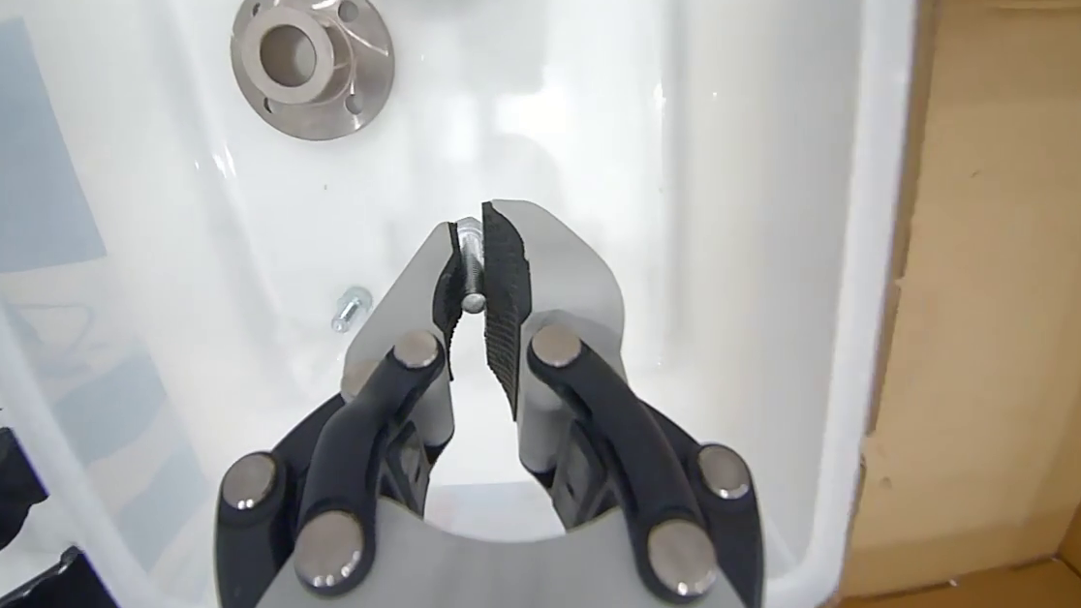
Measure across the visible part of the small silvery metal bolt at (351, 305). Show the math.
Actual size: about 2.1 cm
Opposite edges: (331, 325), (368, 291)
Size in pixels = sqrt((368 - 331)^2 + (325 - 291)^2) = 50 px
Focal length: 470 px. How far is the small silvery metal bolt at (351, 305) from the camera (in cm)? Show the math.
Distance = focal length * actual size / size in pixels = 470 * 2.1 / 50 = 19.7 cm
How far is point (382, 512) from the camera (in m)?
0.063
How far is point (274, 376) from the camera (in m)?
0.213
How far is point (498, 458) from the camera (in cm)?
22.3
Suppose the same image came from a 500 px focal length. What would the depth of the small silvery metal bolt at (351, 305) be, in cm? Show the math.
Distance = focal length * actual size / size in pixels = 500 * 2.1 / 50 = 21.0 cm
